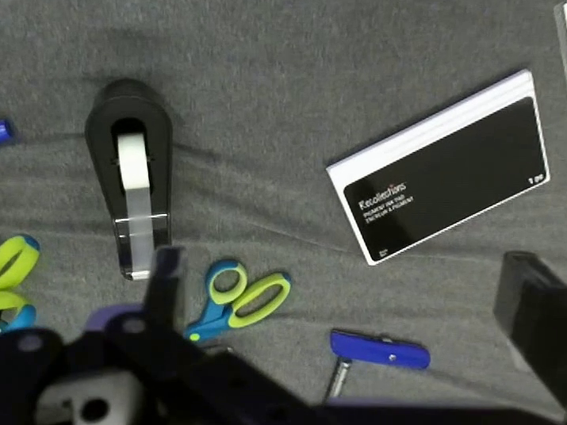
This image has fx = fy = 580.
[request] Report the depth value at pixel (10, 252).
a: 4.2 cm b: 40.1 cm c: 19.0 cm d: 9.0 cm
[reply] b
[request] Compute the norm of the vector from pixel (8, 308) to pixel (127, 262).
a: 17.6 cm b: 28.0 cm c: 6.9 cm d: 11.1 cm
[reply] d
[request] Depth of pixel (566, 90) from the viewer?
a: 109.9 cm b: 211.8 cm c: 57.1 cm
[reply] c
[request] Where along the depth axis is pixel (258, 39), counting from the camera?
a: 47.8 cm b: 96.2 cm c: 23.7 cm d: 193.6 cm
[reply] a
